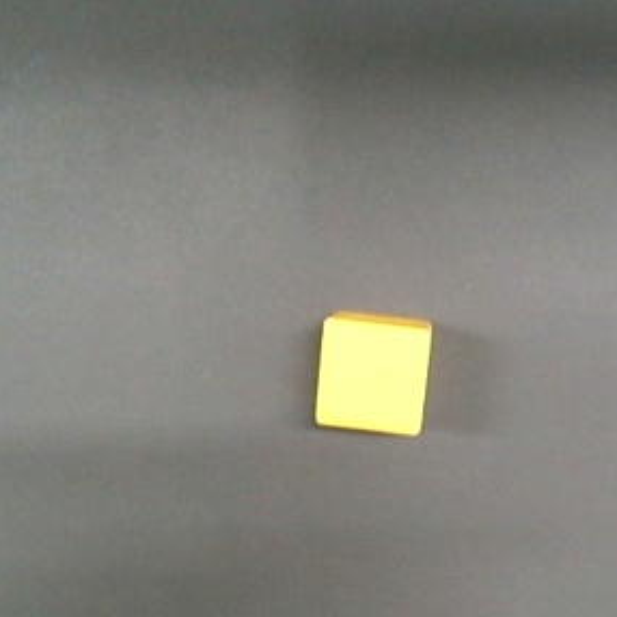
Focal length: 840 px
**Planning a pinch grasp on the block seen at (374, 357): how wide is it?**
48 millimetres

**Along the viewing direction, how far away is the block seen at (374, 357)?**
383 millimetres

